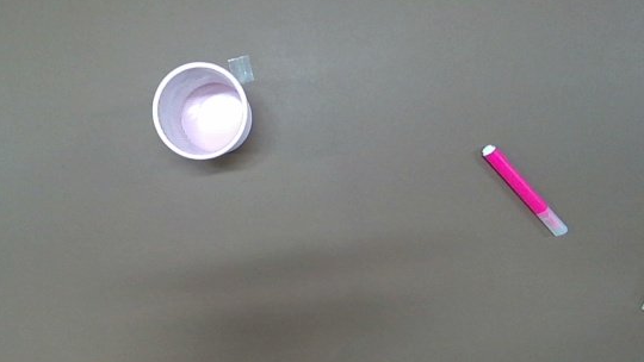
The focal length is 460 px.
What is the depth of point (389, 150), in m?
0.522
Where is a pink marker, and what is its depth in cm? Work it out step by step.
Location: (491, 153)
Edge pixels: (485, 147), (563, 234)
Size in pixels = √((563 - 485)² + (234 - 147)²) = 117 px
Physical size ≈ 13.7 cm
Distance = focal length × physical size / size in pixels = 460 × 13.7 / 117 = 53.9 cm
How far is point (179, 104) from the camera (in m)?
0.498
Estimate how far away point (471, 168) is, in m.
0.521
